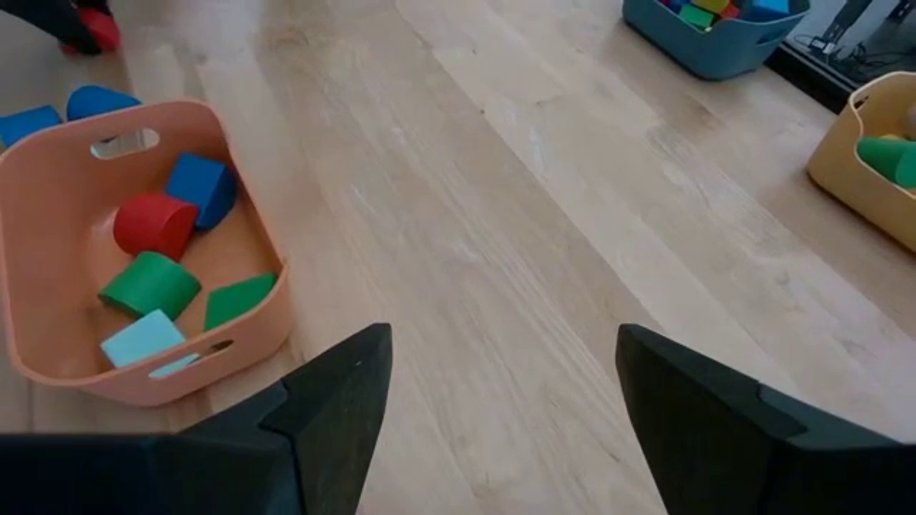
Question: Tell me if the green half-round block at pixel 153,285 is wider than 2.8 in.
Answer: No.

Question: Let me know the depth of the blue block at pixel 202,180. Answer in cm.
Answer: 26.7 cm.

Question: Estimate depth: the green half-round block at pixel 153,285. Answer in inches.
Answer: 9.2 in.

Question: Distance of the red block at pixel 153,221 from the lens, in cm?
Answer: 24.5 cm.

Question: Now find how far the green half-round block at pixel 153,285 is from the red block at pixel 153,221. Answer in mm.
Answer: 36 mm.

